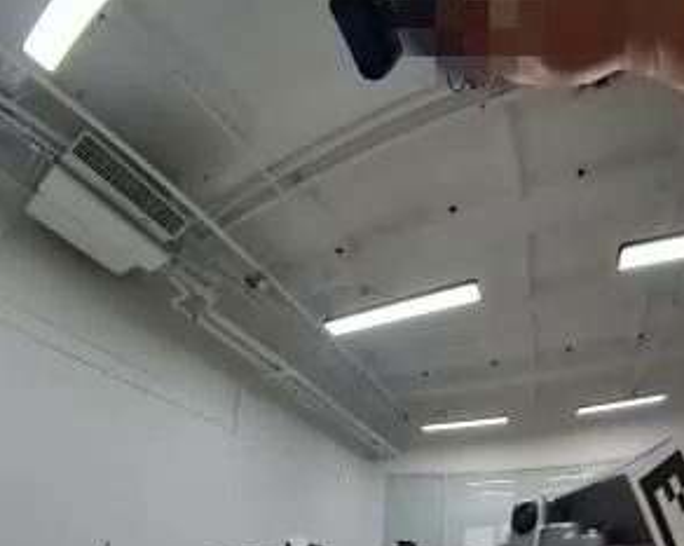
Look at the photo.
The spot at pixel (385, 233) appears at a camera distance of 116.2 inches.
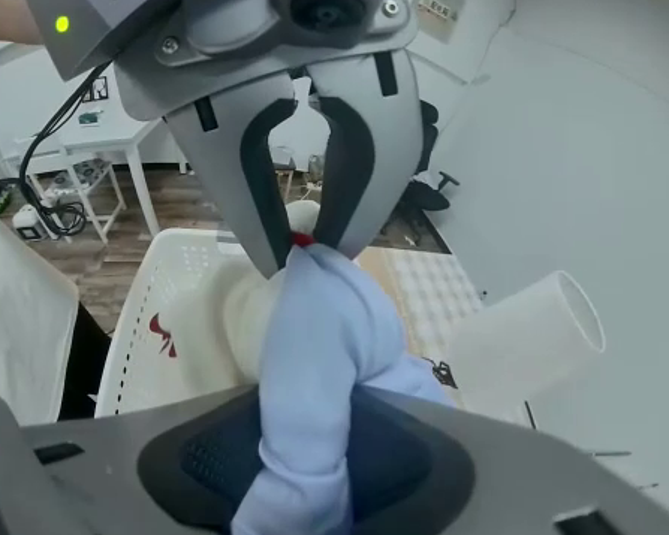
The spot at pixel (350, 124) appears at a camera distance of 3.2 inches.
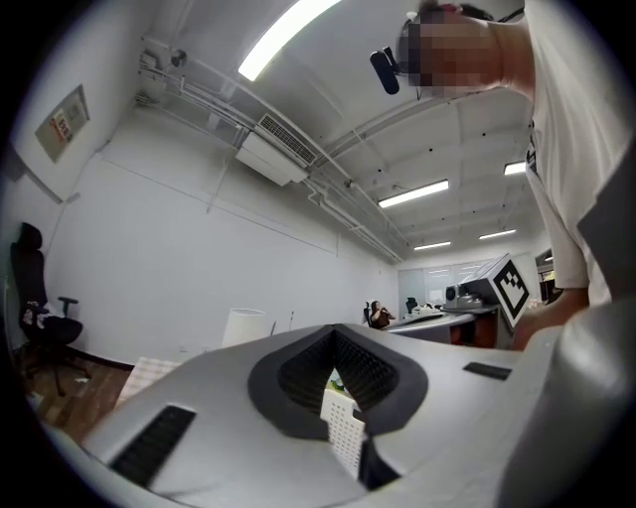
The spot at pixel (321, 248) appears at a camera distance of 110.6 inches.
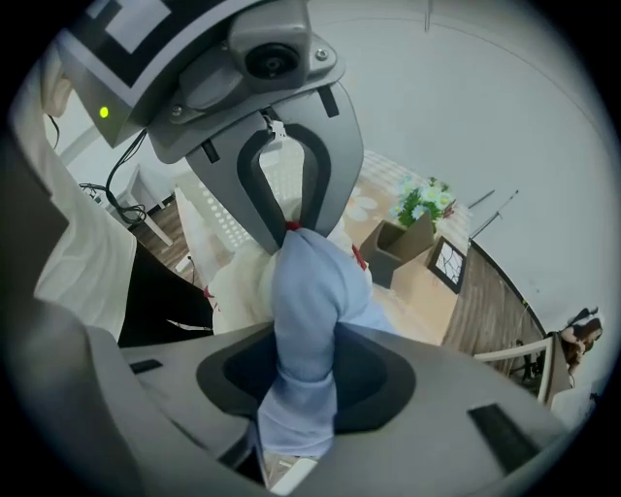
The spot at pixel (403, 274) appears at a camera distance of 11.5 inches.
